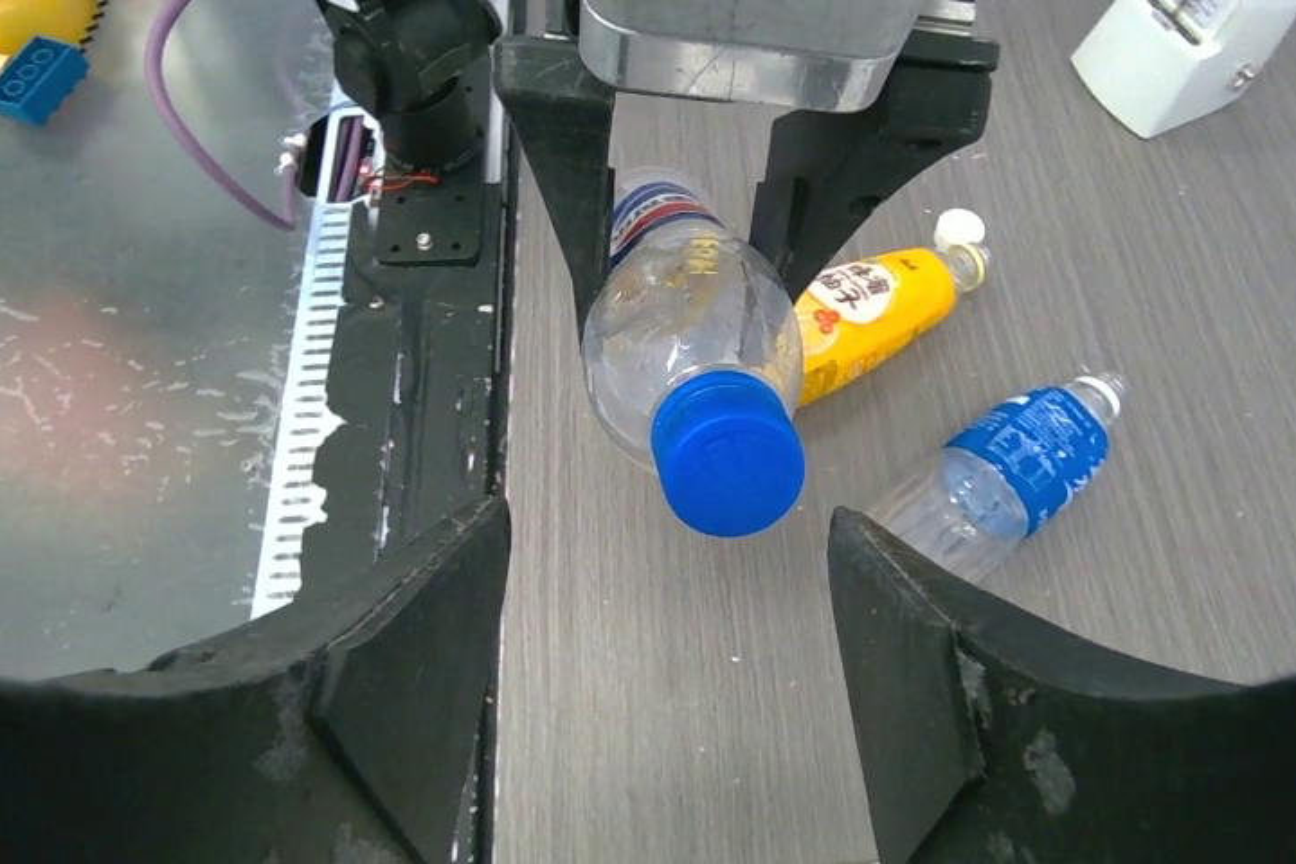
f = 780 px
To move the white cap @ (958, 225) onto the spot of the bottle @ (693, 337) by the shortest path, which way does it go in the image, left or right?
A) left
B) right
A)
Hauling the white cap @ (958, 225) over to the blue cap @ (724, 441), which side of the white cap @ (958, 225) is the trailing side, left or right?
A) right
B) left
A)
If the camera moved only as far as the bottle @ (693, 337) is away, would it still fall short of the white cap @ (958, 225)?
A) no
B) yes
B)
